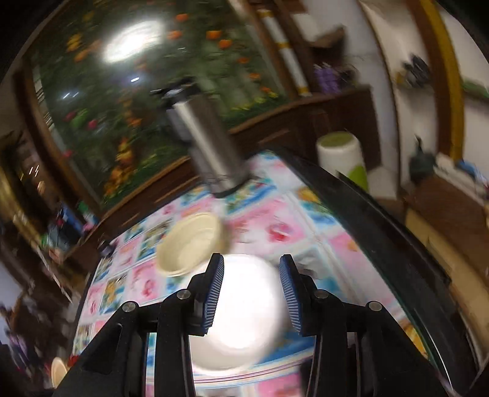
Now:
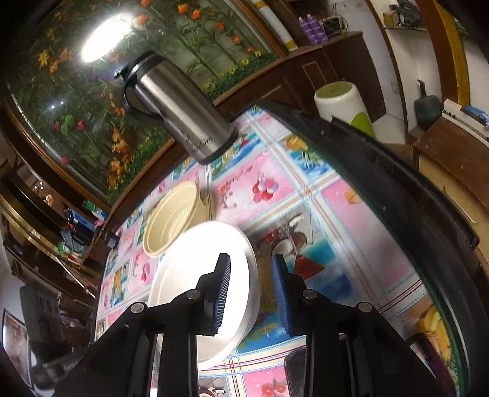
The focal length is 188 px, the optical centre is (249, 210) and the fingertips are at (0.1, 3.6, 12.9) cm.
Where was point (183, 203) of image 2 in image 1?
[202, 232]
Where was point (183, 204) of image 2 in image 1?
[201, 233]
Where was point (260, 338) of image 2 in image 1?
[273, 351]
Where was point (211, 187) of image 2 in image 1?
[225, 221]
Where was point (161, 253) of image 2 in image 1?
[175, 275]
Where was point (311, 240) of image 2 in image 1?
[319, 276]
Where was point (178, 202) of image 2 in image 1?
[197, 230]
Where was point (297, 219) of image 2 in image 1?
[308, 259]
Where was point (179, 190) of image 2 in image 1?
[197, 219]
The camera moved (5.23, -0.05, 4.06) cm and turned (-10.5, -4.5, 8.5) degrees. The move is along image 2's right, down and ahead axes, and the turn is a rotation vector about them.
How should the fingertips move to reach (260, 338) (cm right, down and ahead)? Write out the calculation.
In image 1: (273, 351)
Lens distortion: too large to triangulate
Depth by eye ≈ 14.6 cm
Right of the camera ≈ 1.0 cm
Down from the camera ≈ 12.0 cm
Offset = (right, down, depth) − fingertips = (1.0, 12.0, 14.6) − (0.1, 3.6, 12.9) = (0.9, 8.4, 1.7) cm
Between the fingers? no
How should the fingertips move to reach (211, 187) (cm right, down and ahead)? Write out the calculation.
In image 1: (225, 221)
Lens distortion: small
With the camera's turn undone = (225, 221) rotated by (10.5, 4.5, -8.5) degrees = (239, 189)
Shift in x = 239 − 211 = 28 px
Pixels from centre = 239 − 249 = -10 px
Depth = (focal length × move right − pixels from centre × move ahead) / shift = (188 × 5.23 − (-10) × 4.06) / 28 = (983.24 − (-40.6)) / 28 = 1023.84 / 28 = 36.6 cm
Right of the camera ≈ -7.6 cm
Down from the camera ≈ -4.5 cm
Offset = (right, down, depth) − fingertips = (-7.6, -4.5, 36.6) − (0.1, 3.6, 12.9) = (-7.7, -8.1, 23.7) cm
Between the fingers? no
